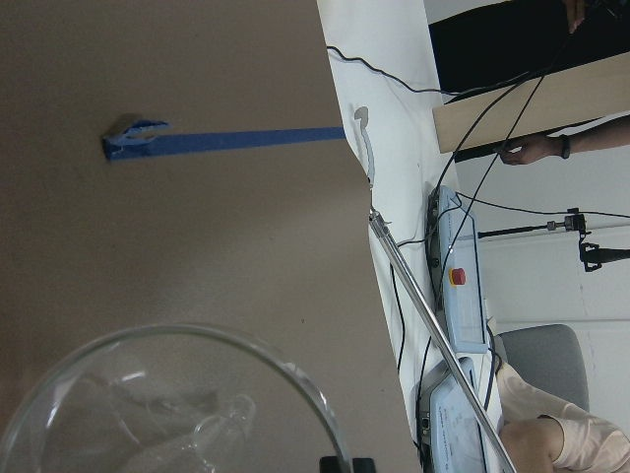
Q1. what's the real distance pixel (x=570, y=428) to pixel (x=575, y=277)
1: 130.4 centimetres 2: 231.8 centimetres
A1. 1

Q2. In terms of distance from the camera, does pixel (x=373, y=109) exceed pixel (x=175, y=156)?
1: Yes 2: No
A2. 1

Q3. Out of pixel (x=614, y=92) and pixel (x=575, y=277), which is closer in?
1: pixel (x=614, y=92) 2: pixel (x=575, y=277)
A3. 1

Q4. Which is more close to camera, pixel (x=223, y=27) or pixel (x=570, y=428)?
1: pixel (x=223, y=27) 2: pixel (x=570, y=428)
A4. 1

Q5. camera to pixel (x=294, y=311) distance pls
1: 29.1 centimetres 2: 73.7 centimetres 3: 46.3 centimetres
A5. 1

